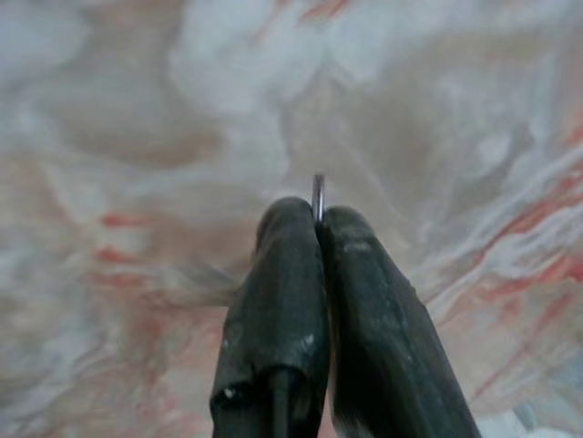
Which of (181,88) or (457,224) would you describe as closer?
(181,88)

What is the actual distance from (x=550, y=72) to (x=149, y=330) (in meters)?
0.253

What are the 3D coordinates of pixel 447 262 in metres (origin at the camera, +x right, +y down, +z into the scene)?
(0.109, 0.032, 0.251)

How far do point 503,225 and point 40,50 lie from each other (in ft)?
0.855

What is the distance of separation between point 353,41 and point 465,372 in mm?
383

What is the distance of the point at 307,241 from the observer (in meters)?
0.070

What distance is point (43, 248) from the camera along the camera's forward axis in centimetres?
16.4

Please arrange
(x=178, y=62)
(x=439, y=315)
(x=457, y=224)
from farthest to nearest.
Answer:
(x=439, y=315) → (x=457, y=224) → (x=178, y=62)

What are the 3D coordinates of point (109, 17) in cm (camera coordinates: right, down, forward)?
(-5.7, -6.3, 11.6)

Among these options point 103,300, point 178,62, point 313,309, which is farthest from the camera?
point 103,300

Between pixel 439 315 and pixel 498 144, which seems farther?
pixel 439 315

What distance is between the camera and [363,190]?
0.191m

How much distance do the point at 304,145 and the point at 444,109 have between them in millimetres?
70

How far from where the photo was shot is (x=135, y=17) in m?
0.118

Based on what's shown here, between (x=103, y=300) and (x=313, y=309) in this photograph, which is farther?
(x=103, y=300)

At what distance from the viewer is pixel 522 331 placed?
0.362 meters

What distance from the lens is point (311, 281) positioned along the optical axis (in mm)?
61

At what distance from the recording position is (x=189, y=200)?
16.7 centimetres

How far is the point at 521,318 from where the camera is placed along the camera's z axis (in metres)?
0.341

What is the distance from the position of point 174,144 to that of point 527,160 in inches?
7.55

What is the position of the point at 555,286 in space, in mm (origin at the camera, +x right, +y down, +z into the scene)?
(231, 60, 315)

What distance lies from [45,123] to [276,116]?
86mm

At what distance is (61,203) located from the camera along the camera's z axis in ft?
0.501
